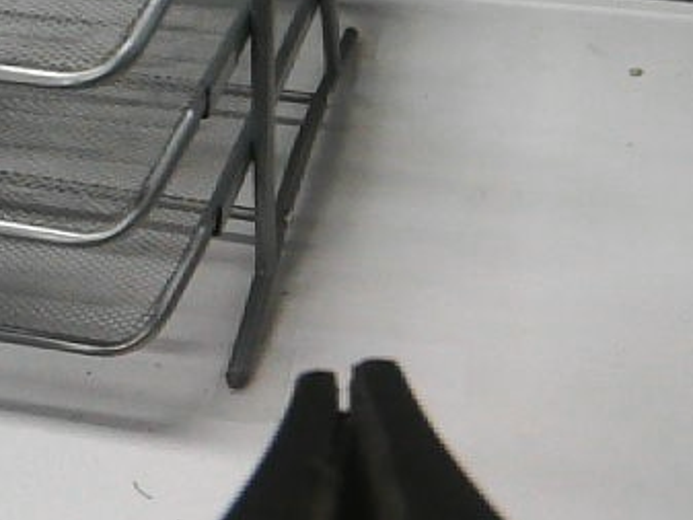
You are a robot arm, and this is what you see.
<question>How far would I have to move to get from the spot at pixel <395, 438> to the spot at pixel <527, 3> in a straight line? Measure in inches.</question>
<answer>23.8</answer>
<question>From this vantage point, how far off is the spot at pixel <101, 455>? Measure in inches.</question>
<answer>16.3</answer>
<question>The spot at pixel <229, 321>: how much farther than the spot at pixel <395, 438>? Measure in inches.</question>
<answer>14.5</answer>
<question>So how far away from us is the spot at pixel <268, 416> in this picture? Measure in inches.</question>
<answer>16.9</answer>
